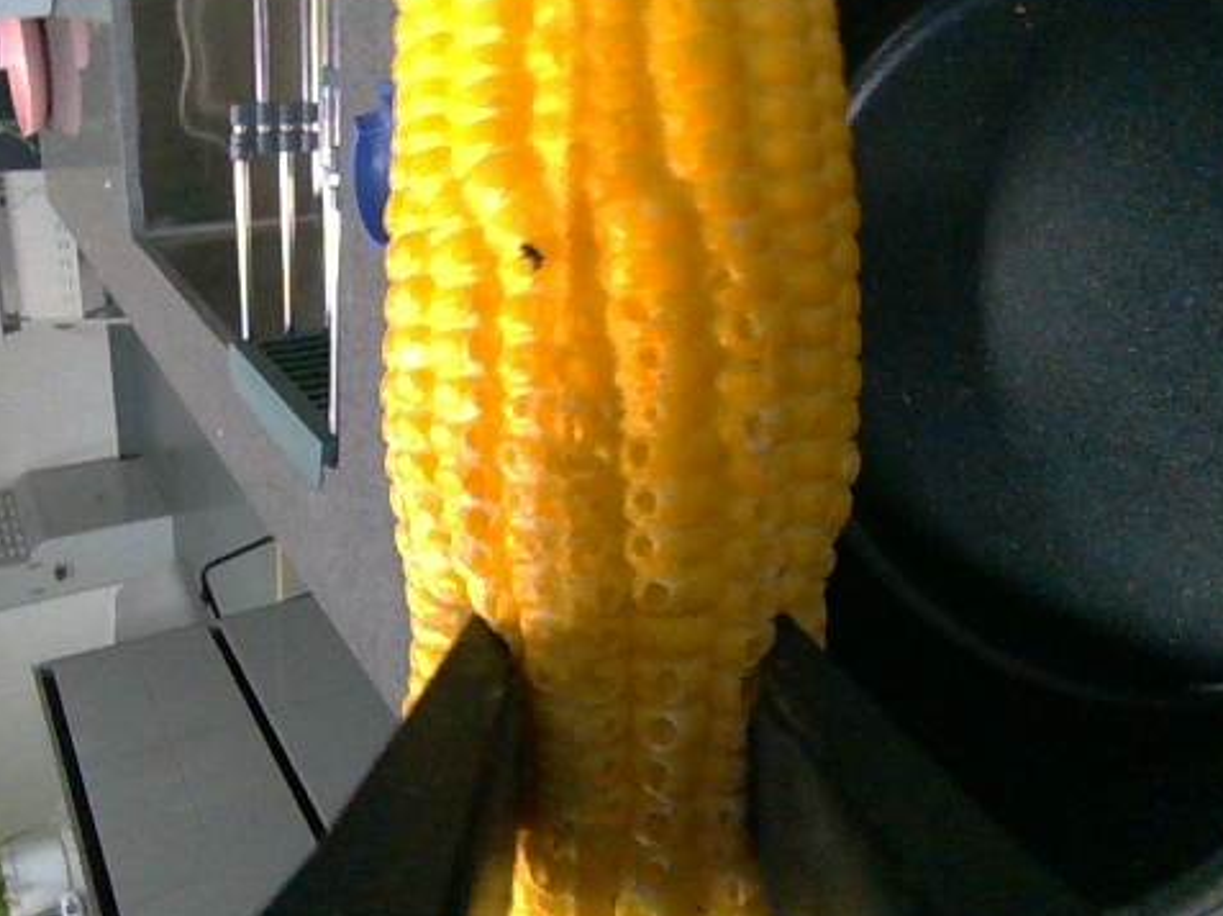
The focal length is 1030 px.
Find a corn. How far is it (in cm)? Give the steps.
Location: (624, 378)
Edges: (385, 372), (857, 372)
Apparent size = 857 − 385 = 472 px
True size ≈ 4.2 cm
Distance from the camera = focal length × true size / apparent size = 1030 × 4.2 / 472 = 9.2 cm
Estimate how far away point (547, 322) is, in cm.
8.4
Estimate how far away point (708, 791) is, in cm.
8.7
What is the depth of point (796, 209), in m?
0.086
